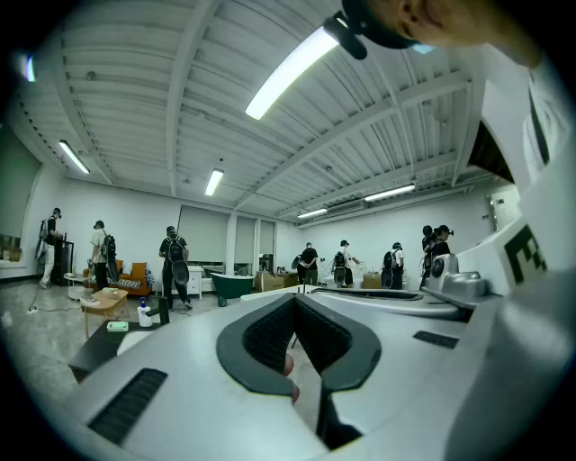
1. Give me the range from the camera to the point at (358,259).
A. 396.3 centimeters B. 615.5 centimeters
A
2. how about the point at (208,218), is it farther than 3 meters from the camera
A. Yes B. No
A
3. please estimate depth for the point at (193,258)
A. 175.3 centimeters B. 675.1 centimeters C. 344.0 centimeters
C
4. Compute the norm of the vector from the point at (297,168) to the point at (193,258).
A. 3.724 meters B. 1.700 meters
A
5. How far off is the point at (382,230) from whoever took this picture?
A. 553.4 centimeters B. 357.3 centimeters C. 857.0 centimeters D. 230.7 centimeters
B
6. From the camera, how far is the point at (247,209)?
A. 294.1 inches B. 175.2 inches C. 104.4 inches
B
